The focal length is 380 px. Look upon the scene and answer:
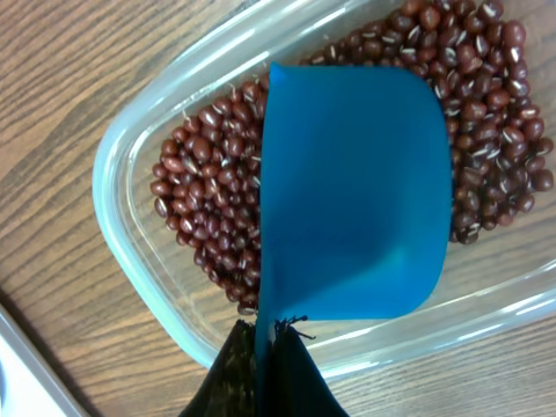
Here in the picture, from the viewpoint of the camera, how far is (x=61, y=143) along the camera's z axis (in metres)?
0.20

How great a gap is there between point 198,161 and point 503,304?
17.0 centimetres

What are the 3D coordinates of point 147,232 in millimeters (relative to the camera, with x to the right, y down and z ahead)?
(-48, 9, 136)

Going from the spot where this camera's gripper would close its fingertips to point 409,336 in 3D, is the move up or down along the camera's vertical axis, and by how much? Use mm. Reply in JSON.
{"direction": "down", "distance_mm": 35}

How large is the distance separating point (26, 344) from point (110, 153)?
192 mm

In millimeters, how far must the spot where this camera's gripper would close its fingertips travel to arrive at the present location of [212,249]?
61

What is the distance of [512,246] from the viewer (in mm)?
183

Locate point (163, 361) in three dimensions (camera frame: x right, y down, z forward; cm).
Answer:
(-7.3, 9.8, 24.0)

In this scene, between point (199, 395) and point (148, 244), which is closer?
point (199, 395)

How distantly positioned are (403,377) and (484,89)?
166 millimetres

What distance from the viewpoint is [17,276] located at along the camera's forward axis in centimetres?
23.1

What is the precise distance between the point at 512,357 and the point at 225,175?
0.616 feet

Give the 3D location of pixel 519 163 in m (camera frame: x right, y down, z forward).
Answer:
(0.086, -0.016, 0.133)

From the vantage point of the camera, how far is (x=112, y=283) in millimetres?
223

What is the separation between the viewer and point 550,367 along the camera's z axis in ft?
0.67

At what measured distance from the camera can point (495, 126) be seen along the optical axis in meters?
0.13

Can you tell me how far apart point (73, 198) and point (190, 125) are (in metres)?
0.12

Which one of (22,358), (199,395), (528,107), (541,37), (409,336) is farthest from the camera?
(22,358)

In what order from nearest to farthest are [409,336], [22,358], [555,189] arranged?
[555,189] → [409,336] → [22,358]

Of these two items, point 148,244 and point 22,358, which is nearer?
point 148,244

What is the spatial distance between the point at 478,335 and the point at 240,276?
0.460ft

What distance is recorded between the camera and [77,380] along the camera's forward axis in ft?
0.84

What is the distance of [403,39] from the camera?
0.419 ft

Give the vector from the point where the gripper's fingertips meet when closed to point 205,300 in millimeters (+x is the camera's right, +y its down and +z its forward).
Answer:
(-39, 17, 113)

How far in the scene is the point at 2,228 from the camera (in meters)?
0.22

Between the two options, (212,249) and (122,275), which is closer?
(212,249)

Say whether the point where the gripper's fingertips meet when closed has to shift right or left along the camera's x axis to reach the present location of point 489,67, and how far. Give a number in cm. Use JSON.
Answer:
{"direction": "right", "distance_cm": 7.2}
